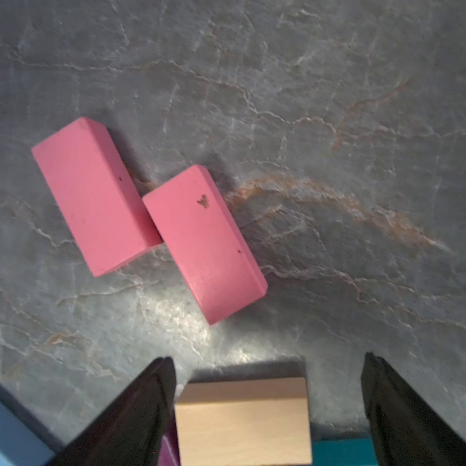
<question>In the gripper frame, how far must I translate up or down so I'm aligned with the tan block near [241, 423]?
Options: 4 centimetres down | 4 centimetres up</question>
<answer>4 centimetres down</answer>
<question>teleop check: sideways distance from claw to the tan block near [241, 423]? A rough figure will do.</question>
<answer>1 centimetre to the left</answer>
